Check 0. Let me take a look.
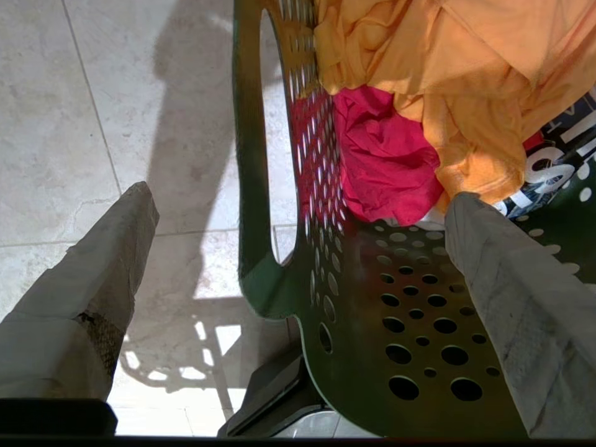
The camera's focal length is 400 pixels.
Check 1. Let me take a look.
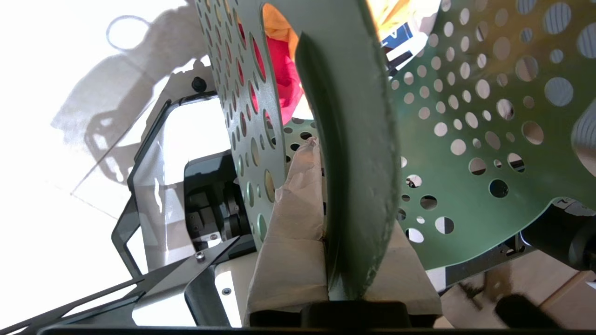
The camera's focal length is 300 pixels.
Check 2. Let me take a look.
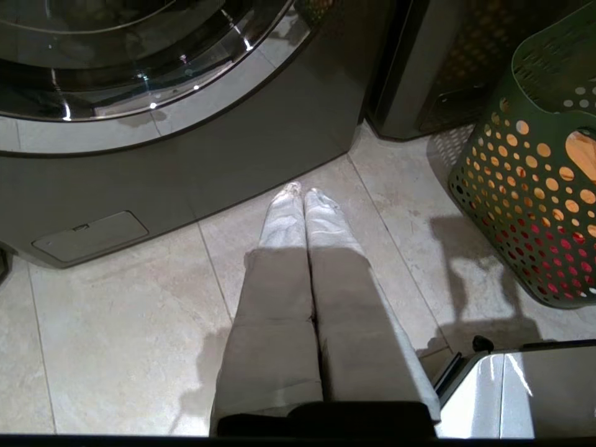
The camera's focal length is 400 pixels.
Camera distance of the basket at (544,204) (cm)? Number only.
59.6
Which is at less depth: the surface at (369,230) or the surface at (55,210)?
surface at (55,210)
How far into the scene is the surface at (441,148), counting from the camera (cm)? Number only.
87.4
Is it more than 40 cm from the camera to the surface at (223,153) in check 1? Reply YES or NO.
YES.
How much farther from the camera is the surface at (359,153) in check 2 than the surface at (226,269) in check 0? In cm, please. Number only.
28.1
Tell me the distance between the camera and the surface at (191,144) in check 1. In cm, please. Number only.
51.8
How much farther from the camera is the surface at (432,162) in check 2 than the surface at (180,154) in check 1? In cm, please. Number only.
34.1
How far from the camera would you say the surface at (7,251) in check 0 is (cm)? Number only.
58.0
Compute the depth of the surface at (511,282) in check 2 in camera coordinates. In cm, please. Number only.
76.7
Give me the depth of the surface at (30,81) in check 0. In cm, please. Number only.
48.2
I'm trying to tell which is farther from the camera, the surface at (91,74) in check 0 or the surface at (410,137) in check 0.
surface at (91,74) in check 0
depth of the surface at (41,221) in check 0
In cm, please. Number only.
55.9
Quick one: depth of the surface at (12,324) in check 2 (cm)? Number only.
68.8
